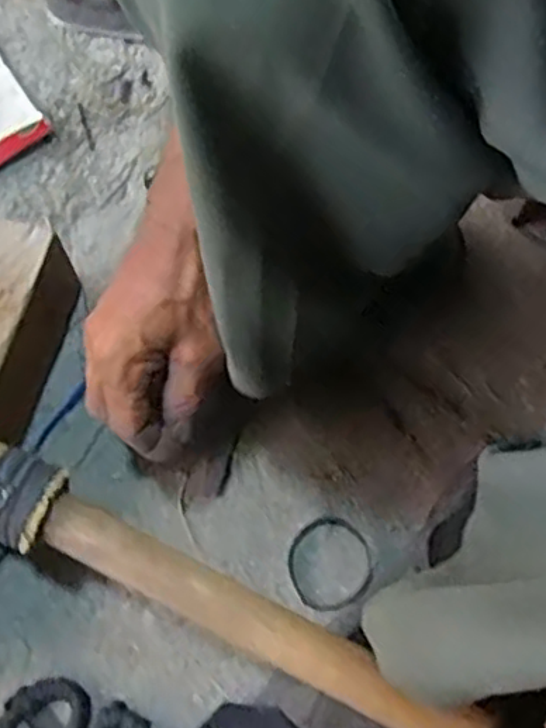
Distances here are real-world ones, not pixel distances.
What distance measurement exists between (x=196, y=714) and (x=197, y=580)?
0.130m

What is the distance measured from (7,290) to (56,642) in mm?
244

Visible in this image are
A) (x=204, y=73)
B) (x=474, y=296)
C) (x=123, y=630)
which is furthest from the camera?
(x=474, y=296)

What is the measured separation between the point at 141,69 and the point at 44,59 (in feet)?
0.304

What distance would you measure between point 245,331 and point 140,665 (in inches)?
11.74

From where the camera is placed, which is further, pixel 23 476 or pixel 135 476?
pixel 135 476

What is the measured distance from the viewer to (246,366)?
38.2cm

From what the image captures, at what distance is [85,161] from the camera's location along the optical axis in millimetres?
674

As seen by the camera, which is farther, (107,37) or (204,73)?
(107,37)

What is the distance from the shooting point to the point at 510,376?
0.595m

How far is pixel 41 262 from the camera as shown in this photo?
1.786 feet

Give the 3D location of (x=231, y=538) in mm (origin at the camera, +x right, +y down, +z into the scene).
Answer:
(-30, 122, 563)

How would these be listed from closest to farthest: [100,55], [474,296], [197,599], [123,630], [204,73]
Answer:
[204,73] → [197,599] → [123,630] → [474,296] → [100,55]

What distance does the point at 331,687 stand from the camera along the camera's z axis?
1.476 ft

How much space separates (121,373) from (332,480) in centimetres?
21.4

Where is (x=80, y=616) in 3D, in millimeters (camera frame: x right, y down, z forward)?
(-133, 174, 552)

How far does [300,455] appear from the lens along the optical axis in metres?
0.578

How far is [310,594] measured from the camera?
551 mm

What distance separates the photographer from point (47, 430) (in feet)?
1.934

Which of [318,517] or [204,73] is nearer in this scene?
[204,73]

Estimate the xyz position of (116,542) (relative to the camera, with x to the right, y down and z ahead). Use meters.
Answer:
(-0.090, 0.102, 0.456)

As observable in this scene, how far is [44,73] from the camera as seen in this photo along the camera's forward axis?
70.5 centimetres

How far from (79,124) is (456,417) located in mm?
414
